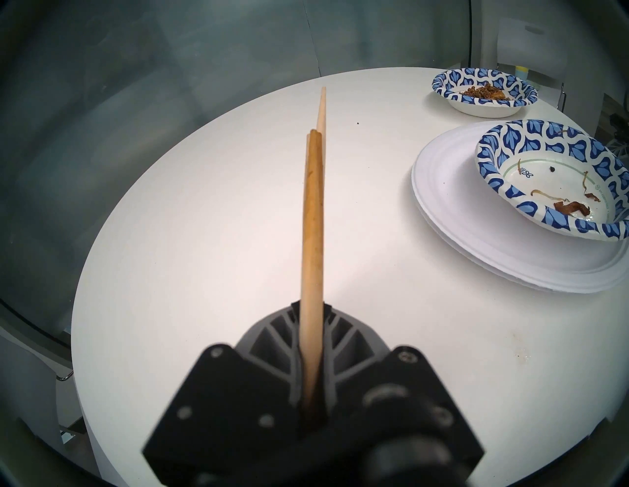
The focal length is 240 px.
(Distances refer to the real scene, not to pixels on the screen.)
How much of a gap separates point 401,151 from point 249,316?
0.293 metres

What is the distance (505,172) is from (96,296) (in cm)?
54.7

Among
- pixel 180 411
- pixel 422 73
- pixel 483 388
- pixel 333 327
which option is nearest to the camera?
pixel 180 411

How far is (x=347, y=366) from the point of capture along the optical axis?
0.280 ft

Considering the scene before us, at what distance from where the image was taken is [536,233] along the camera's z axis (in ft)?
0.583

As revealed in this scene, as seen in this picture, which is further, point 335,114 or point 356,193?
point 335,114

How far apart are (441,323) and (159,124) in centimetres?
80.6

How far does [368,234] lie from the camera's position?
251mm

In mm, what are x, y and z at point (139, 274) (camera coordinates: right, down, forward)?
(-232, 43, 295)

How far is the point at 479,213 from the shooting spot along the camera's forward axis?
218 millimetres

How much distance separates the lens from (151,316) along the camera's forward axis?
9.73 inches

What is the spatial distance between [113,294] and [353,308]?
314 mm

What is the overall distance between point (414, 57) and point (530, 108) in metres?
0.996

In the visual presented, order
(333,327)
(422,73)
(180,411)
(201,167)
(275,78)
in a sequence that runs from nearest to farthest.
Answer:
(180,411) → (333,327) → (201,167) → (422,73) → (275,78)

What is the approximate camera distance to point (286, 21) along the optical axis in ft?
2.148

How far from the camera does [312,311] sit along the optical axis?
3.71 inches

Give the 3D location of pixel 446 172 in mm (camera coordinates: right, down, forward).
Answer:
(151, -79, 258)

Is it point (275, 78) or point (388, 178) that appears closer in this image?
point (388, 178)

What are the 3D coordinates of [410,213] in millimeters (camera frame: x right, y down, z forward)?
(106, -31, 255)

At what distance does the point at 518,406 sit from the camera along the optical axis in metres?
0.126

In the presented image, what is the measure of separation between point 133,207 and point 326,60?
0.824 m

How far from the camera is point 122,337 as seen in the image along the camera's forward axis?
0.237 m

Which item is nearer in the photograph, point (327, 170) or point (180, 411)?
point (180, 411)
